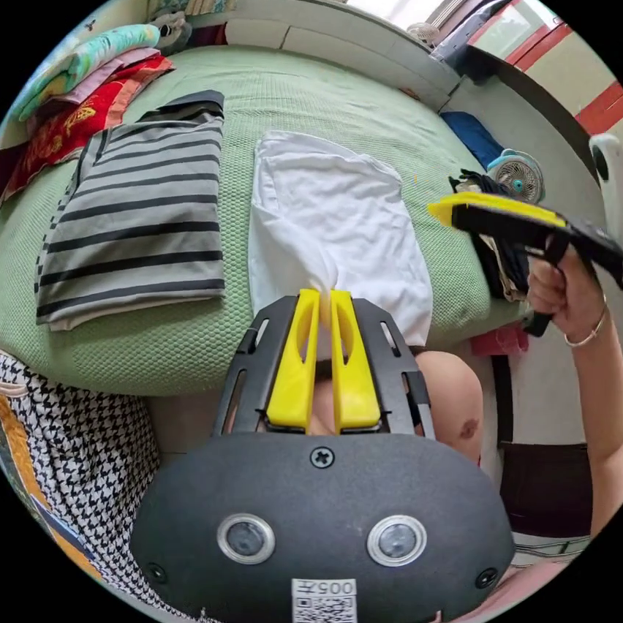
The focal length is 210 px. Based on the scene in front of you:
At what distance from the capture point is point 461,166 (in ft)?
1.95

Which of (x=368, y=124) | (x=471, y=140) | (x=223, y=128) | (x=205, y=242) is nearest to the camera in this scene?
(x=205, y=242)

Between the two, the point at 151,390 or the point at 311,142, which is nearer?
the point at 151,390

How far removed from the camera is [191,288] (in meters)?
0.21

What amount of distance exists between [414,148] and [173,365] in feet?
2.68

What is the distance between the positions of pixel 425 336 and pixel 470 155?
1.31 m

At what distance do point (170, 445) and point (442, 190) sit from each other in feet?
3.81

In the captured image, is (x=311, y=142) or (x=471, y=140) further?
(x=471, y=140)

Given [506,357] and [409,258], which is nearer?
[409,258]

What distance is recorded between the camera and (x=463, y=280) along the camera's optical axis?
37.2 cm

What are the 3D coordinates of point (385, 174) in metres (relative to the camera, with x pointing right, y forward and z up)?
(0.164, 0.380, 0.309)

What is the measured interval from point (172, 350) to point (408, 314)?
1.121 feet

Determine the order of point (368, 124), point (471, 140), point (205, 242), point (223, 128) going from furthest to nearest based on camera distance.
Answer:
1. point (471, 140)
2. point (368, 124)
3. point (223, 128)
4. point (205, 242)

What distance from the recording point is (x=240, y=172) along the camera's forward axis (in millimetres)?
272

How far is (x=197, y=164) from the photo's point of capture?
21.1cm

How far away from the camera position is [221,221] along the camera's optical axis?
0.838 ft

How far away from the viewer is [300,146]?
1.034ft

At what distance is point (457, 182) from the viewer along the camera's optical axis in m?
0.44

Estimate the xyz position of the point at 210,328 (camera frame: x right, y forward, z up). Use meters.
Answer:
(-0.125, 0.237, -0.022)

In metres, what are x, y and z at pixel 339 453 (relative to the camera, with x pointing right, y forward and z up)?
(0.007, 0.049, -0.040)

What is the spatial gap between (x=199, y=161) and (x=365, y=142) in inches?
16.17

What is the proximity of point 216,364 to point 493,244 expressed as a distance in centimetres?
62.3

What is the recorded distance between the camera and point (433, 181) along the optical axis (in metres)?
0.44
